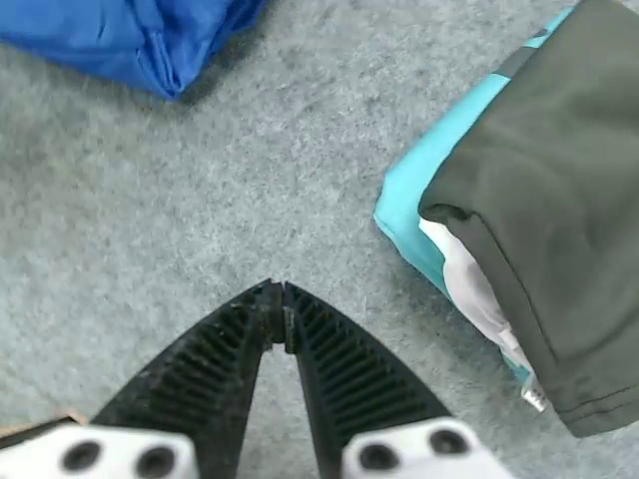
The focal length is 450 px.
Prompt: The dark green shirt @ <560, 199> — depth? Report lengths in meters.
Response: That's 0.176m.

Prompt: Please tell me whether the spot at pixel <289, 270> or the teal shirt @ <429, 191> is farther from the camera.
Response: I think the spot at pixel <289, 270>.

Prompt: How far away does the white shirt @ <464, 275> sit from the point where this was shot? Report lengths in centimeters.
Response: It's about 20.6cm away.

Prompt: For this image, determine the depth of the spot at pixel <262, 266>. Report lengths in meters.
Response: Maybe 0.236m.

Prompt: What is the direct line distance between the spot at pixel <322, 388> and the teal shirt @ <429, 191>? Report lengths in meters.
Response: ~0.109m

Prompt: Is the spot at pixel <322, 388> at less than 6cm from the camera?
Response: No

